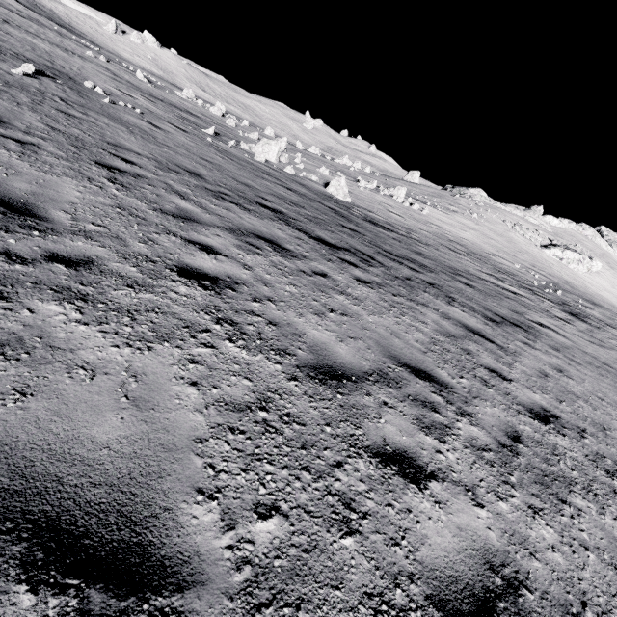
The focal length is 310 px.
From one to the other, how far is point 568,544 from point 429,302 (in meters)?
5.85

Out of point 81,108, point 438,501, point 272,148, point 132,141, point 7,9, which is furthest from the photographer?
point 7,9

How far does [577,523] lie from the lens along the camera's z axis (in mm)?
3225

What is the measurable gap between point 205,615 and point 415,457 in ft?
7.07

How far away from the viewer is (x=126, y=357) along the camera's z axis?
254 centimetres

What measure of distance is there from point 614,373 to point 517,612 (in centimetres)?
1294

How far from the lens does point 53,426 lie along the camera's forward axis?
188 cm

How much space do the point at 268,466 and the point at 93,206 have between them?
450cm

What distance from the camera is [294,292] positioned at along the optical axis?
5004mm

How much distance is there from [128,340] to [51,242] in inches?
69.2

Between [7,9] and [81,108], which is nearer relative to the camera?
[81,108]

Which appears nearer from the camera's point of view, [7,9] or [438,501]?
[438,501]

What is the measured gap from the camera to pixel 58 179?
15.7ft

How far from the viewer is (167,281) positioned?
12.2 ft

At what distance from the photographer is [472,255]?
2303 centimetres

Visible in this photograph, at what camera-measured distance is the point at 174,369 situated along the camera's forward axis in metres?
2.64

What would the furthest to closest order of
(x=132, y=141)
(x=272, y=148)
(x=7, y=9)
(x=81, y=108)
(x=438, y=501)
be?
(x=7, y=9)
(x=272, y=148)
(x=81, y=108)
(x=132, y=141)
(x=438, y=501)

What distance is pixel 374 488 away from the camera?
2498 millimetres

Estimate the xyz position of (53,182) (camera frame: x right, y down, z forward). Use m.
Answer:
(-3.82, -1.88, 4.62)

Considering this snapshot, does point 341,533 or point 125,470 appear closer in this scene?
point 125,470

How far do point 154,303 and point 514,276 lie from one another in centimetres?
2613

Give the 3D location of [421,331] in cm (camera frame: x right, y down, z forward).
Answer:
(223, 45, 607)

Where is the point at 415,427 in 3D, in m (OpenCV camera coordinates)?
(1.18, 1.31, 3.40)
